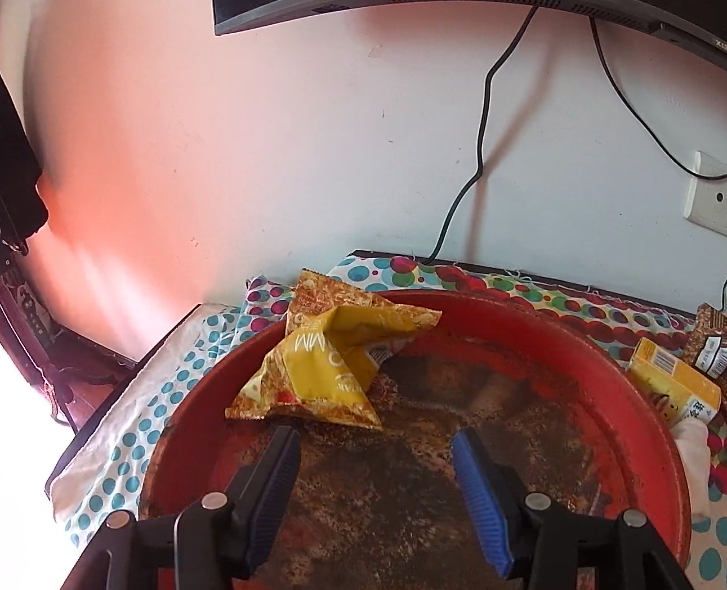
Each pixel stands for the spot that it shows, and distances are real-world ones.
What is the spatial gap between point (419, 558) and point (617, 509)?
0.431ft

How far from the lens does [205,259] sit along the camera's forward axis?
0.606 m

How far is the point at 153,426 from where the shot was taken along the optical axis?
1.361ft

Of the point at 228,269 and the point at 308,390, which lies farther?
the point at 228,269

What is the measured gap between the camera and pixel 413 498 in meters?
0.179

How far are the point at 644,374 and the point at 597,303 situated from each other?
0.157m

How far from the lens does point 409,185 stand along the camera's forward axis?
1.315 ft

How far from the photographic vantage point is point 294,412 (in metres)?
0.224

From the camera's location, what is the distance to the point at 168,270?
2.218 feet

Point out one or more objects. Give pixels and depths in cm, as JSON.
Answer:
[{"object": "round red tray", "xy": [658, 459], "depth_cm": 13.8}, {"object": "yellow snack packet", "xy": [334, 366], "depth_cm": 19.3}]

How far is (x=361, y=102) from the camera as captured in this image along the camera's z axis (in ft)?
1.194

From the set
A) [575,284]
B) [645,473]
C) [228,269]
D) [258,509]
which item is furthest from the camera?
[228,269]

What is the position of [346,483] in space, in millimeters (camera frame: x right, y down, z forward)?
(-12, 117, 192)

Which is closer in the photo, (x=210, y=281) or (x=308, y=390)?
(x=308, y=390)

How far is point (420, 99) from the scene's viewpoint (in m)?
0.338

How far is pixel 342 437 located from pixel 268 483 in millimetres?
152

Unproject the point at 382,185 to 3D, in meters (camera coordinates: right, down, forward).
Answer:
(0.022, -0.137, 0.414)

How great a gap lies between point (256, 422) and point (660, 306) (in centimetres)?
46.9
